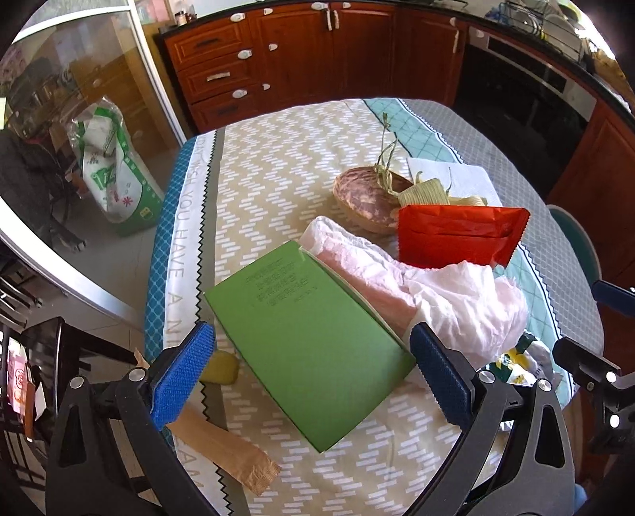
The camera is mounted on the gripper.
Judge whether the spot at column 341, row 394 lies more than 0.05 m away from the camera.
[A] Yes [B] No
[A] Yes

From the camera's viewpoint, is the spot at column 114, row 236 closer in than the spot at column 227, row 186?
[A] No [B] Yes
[A] No

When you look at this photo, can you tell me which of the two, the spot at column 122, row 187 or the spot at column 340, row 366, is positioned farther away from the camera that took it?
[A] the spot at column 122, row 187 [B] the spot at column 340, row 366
[A] the spot at column 122, row 187

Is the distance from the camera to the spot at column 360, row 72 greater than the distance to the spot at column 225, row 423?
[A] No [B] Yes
[B] Yes

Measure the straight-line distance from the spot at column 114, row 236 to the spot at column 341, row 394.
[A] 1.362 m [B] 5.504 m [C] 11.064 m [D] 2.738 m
[A] 1.362 m

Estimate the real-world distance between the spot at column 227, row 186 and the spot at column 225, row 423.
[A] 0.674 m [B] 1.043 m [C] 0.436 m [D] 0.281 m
[D] 0.281 m

